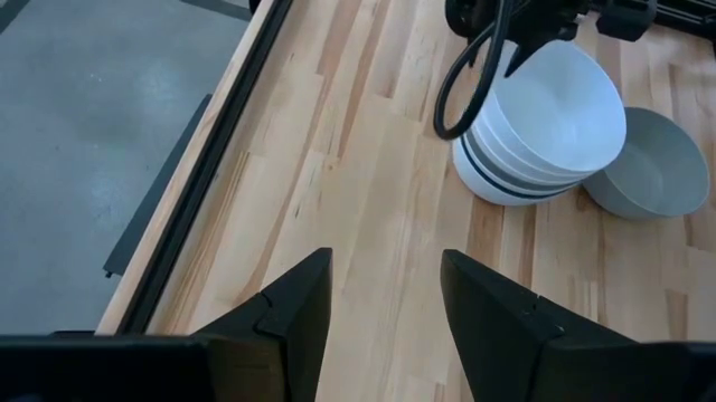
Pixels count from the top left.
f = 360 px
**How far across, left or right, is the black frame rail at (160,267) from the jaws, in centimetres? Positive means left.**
+22.2

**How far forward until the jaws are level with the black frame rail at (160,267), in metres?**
0.237

